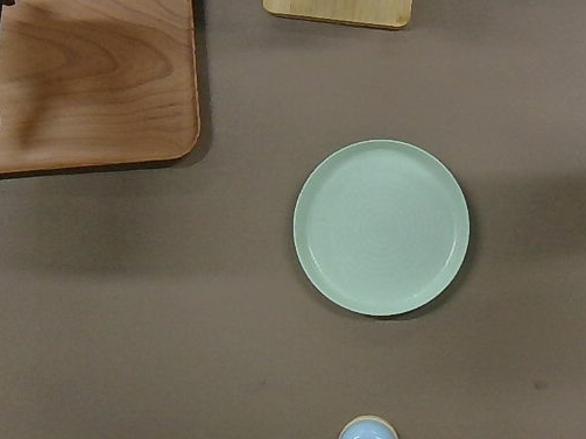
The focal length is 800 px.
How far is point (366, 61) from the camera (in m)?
0.87
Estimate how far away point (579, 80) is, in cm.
87.0
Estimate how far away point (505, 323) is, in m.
0.84
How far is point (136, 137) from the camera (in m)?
0.85
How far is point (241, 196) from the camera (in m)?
0.85
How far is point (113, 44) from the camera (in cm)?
85.7
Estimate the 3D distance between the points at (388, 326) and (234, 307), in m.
0.16
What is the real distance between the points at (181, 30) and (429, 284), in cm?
38.0
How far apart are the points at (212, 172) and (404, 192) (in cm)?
20.7
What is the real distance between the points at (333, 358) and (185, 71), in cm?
34.3
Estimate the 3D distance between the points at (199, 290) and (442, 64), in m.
0.36
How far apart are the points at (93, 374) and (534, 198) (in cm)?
50.1
